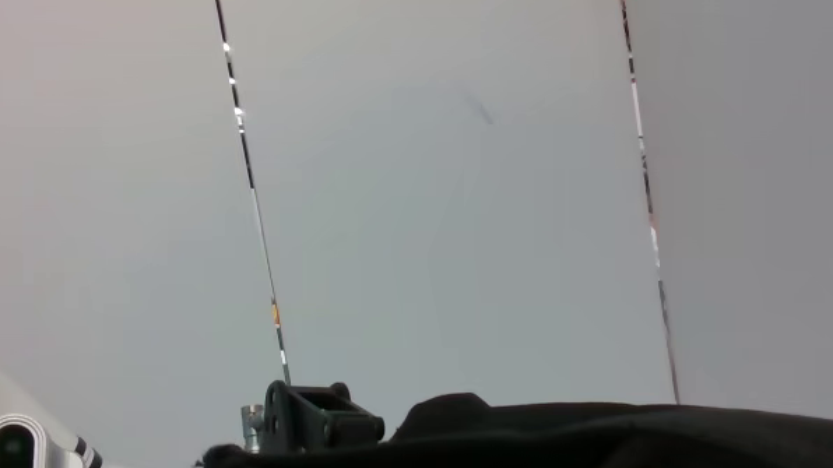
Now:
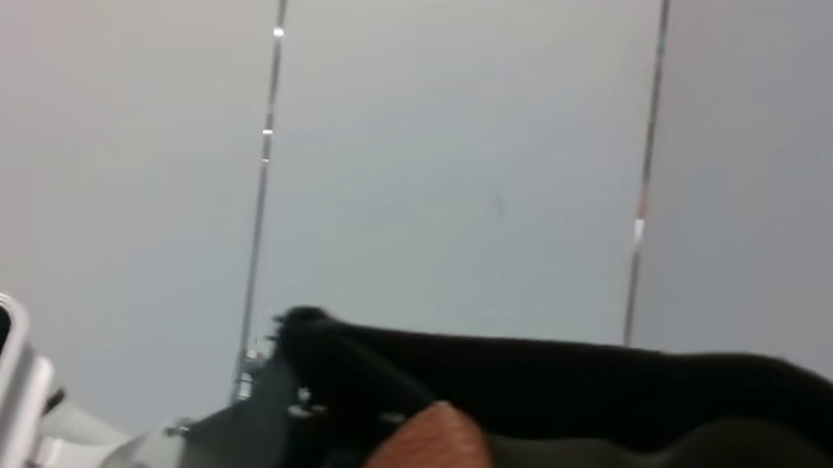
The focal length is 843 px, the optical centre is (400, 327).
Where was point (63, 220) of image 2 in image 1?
[75, 262]
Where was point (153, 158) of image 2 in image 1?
[138, 179]
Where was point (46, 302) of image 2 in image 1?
[86, 343]
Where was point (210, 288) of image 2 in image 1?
[230, 285]
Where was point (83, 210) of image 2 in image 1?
[90, 248]
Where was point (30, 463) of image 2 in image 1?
out of view
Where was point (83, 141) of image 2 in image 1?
[69, 184]
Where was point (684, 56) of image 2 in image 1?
out of view
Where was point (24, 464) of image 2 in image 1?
out of view
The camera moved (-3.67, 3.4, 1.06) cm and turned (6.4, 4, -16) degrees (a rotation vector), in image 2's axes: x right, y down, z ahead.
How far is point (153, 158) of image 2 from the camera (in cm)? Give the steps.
Same point in image 1: (138, 179)
Lens distortion: small
Without the rotation = (138, 179) rotated by (-6.4, -4, 16) degrees = (117, 197)
Parallax in y = 197 − 158 = 39 px
Pixels from centre = 197 − 327 = -130 px
Depth = (focal length × move down − pixels from centre × move ahead) / parallax = (843 × 3.4 − (-130) × 1.06) / 39 = (2866.2 − (-137.8)) / 39 = 3004 / 39 = 77.0 cm
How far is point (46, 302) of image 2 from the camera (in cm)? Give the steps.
Same point in image 1: (86, 343)
Lens distortion: small
Without the rotation = (86, 343) rotated by (-6.4, -4, 16) degrees = (12, 340)
Parallax in y = 340 − 302 = 38 px
Pixels from centre = 340 − 327 = 13 px
Depth = (focal length × move down − pixels from centre × move ahead) / parallax = (843 × 3.4 − 13 × 1.06) / 38 = (2866.2 − 13.78) / 38 = 2852.42 / 38 = 75.1 cm
